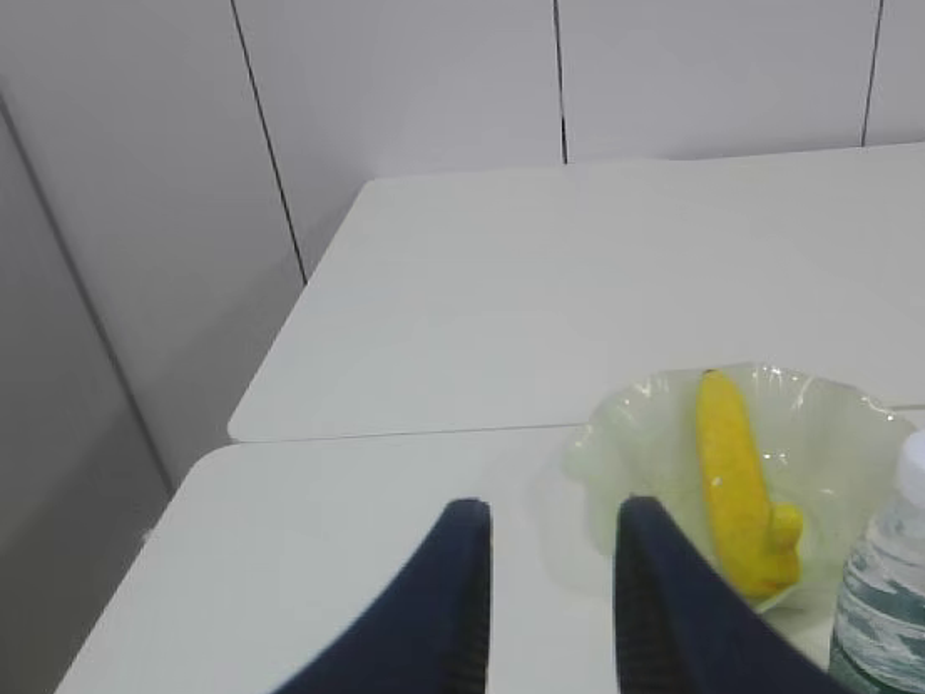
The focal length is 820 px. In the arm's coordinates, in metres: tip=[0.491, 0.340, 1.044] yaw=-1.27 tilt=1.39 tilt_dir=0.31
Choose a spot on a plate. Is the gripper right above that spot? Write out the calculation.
Plate: pixel (628, 443)
Spot straight below the gripper: below the image
Offset right in the image ≈ 0.043 m
Offset up in the image ≈ 0.349 m
Image right, in the arm's axes = (cos(yaw), sin(yaw)) = (cos(-1.27), sin(-1.27)) = (0.296, -0.955)
Image up, in the arm's axes = (-sin(yaw), cos(yaw)) = (0.955, 0.296)
Move = offset right × image right + offset up × image up = 0.043 × (0.296, -0.955) + 0.349 × (0.955, 0.296) = (0.346, 0.062) m
Target = tip + move = (0.491, 0.340) + (0.346, 0.062) = (0.837, 0.402) m
Length of the move = √(0.346² + 0.062²) = 0.352 m
Lined up (within 0.02 m)? 0.352 ≥ 0.02, so no
